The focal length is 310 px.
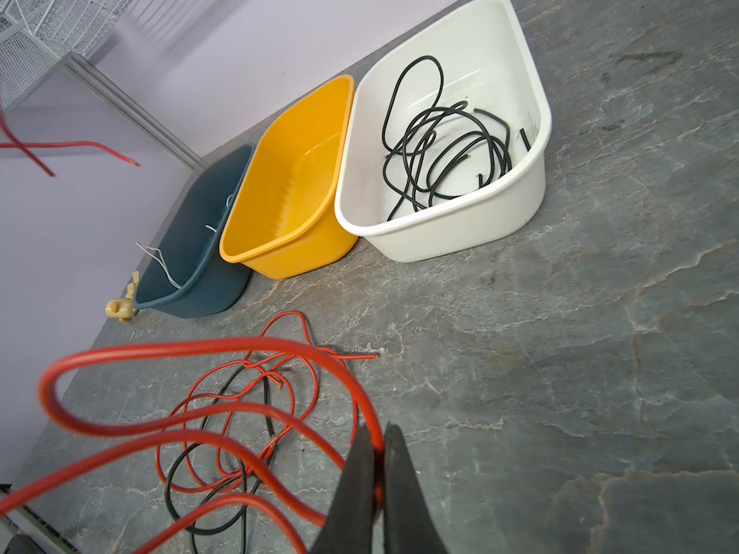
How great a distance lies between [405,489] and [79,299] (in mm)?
833

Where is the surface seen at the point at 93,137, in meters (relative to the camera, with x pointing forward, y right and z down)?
(0.709, -0.627, -0.298)

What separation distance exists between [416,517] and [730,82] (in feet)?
1.02

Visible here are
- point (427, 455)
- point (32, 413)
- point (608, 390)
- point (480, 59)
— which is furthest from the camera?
point (32, 413)

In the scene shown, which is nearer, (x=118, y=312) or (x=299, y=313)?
(x=299, y=313)

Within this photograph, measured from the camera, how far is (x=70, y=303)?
638mm

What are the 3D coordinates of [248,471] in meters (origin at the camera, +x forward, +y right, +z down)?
(0.254, -0.096, 0.145)

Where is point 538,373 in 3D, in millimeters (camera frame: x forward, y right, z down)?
(182, 100, 53)

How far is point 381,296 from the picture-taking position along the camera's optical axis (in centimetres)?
27.4

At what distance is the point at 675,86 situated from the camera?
0.700 ft

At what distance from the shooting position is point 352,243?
313mm

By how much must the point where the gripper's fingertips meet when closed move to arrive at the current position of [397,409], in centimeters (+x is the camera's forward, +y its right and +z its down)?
(12.4, 1.9, 3.9)

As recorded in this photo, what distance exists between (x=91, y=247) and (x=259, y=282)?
545 millimetres

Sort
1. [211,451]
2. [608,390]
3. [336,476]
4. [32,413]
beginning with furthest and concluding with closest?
[32,413]
[211,451]
[608,390]
[336,476]

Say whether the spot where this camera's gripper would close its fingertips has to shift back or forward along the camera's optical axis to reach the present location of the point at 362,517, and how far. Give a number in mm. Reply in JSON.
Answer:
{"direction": "back", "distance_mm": 35}

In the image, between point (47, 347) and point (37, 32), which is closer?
point (37, 32)

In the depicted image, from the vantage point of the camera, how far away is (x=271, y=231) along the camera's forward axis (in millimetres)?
407

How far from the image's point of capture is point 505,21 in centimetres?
26.1

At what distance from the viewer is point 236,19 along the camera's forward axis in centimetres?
57.4

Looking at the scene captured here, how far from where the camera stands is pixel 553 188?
0.755 ft

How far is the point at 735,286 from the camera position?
15.2cm

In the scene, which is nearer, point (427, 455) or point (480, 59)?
point (427, 455)

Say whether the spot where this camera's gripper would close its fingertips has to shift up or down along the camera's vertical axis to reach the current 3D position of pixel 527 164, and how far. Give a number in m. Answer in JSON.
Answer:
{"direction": "up", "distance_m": 0.107}

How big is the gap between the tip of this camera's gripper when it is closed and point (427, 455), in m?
0.12

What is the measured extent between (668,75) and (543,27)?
15.4 cm

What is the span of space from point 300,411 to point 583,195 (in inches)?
10.55

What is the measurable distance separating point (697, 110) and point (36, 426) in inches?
38.23
